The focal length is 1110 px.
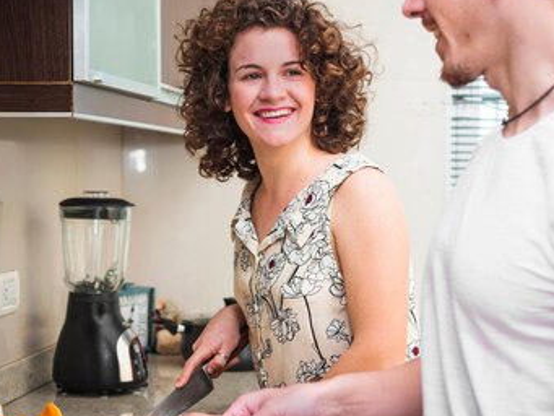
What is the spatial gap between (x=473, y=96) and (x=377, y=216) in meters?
1.29

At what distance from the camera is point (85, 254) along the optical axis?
2458 millimetres

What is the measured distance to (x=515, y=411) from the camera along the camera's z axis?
0.96 m

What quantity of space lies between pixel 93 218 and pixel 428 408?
1457mm

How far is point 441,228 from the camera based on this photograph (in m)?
1.06

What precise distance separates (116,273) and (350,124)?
0.77m

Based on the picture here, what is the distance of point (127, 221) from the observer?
2.51m

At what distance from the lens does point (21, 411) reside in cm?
217

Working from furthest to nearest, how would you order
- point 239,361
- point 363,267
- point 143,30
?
point 239,361 > point 143,30 > point 363,267

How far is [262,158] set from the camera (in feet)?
6.12

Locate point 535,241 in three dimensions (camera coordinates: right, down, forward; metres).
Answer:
(0.21, 0.03, 0.92)

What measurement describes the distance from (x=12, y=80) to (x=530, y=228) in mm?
1071

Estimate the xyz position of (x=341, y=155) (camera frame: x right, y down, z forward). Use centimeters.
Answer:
(11, -9, 188)

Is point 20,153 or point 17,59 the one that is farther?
point 20,153

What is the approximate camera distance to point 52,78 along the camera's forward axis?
175cm

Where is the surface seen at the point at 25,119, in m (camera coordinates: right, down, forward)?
(-0.53, -0.19, 2.33)

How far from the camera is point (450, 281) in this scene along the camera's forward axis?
3.31ft

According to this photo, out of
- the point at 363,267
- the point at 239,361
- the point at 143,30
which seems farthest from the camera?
the point at 239,361

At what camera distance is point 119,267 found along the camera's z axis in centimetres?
247

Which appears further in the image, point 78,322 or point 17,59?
point 78,322

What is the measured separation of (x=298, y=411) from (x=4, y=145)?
1185 mm

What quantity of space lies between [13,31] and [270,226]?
1.71ft

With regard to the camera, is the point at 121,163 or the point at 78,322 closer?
the point at 78,322
